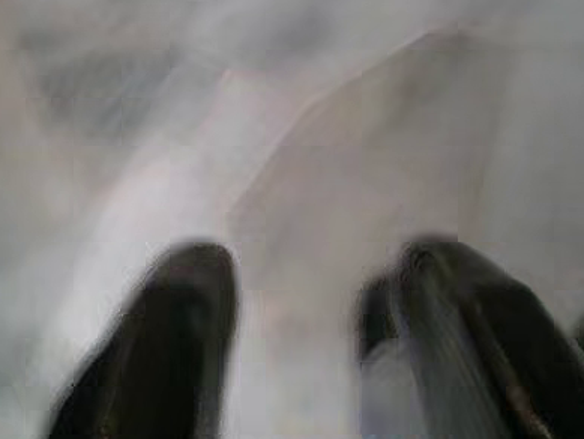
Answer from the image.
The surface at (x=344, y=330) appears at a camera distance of 0.645 m.
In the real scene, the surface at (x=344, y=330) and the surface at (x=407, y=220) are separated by 0.133 m, point to point.
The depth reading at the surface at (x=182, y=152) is 0.649 m.
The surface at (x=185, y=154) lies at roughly 0.648 m from the camera.
